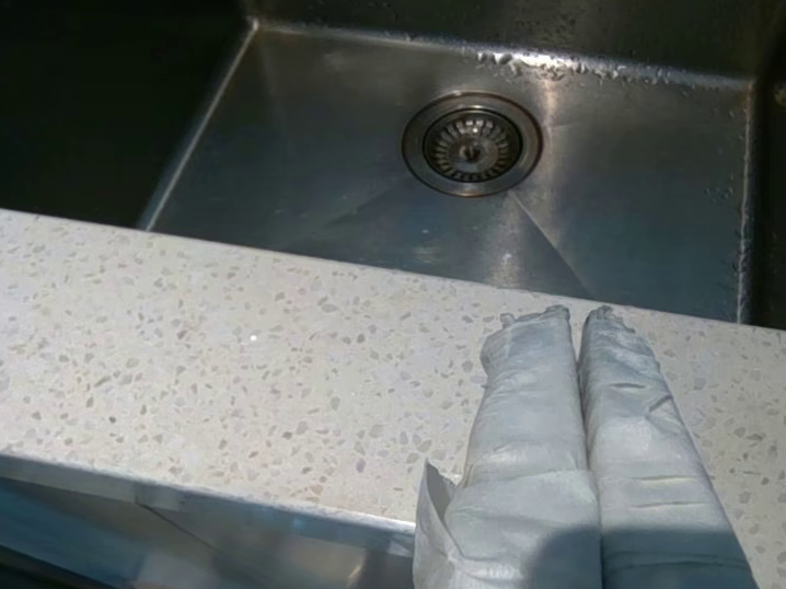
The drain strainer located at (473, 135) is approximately 113 millimetres in width.
